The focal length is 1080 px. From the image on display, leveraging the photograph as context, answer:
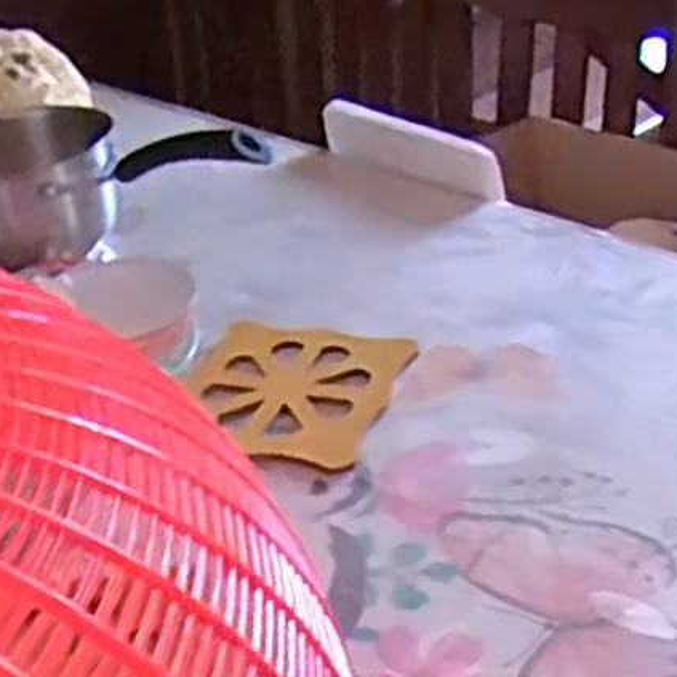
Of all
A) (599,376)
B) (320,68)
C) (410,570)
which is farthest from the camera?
(320,68)

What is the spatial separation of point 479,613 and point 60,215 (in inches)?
20.24

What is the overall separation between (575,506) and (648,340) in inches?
6.90

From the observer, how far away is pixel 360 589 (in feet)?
1.816

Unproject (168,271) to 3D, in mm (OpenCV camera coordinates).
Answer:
(-113, -45, 726)

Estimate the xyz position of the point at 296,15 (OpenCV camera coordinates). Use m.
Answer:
(-0.069, -0.538, 1.783)

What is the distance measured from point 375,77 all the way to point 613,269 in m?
0.922

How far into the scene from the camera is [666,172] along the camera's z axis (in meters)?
1.227

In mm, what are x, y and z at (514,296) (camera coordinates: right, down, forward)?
(128, -30, 784)

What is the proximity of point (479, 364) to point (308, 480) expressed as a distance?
6.19 inches

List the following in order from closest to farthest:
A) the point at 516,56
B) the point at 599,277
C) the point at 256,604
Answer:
the point at 256,604 → the point at 599,277 → the point at 516,56

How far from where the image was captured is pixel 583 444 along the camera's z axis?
62.1 centimetres

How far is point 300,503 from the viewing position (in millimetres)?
609

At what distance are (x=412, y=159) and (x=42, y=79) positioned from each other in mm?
428

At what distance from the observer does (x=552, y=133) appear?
125.4 centimetres

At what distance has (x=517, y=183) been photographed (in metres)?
1.353

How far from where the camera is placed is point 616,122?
1.462m

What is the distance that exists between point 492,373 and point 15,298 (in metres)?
0.379

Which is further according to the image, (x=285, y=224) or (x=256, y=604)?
(x=285, y=224)

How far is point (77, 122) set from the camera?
93.1 cm

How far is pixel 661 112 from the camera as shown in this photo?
4.596 feet

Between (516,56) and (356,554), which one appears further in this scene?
(516,56)

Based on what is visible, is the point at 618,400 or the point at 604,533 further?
the point at 618,400
